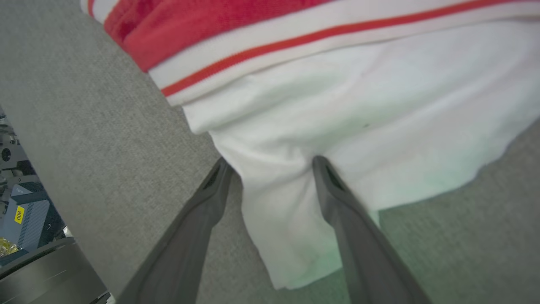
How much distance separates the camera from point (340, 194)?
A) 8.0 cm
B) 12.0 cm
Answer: A
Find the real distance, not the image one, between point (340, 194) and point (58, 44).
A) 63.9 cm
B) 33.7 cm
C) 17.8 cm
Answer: C
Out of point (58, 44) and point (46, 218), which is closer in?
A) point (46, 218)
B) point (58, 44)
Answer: B
